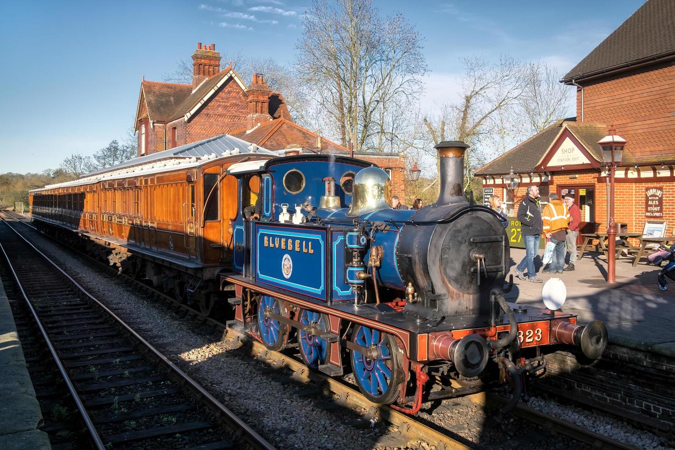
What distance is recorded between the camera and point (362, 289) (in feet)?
19.9

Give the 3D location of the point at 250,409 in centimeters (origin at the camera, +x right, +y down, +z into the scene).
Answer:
(-93, 195, 582)

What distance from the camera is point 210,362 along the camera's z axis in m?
7.56

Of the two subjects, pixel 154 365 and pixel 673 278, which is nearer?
pixel 154 365

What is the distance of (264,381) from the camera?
6691 mm

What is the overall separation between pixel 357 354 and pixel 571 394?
2.46 metres

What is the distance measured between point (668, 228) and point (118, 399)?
1444 cm

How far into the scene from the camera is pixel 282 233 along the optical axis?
703cm

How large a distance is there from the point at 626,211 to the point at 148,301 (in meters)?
13.0

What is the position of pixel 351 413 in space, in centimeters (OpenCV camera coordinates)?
(14, 193, 565)

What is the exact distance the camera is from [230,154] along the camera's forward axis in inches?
413

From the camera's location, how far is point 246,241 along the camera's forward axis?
835cm

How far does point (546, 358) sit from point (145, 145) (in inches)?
1447

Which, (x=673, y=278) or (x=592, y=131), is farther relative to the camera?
(x=592, y=131)

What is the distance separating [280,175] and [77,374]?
12.2ft

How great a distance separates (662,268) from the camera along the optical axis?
10.1 metres

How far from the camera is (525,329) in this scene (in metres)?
5.22

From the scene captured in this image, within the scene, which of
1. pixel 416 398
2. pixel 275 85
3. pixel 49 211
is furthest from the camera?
pixel 275 85

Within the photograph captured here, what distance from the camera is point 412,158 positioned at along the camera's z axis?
3606cm

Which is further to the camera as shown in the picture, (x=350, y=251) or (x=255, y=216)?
(x=255, y=216)

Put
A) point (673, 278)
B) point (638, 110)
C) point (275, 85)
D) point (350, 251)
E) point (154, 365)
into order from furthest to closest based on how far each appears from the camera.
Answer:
point (275, 85) > point (638, 110) > point (673, 278) > point (154, 365) > point (350, 251)

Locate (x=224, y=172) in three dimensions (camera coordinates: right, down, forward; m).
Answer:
(-2.01, -0.94, 9.84)

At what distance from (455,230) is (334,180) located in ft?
8.78
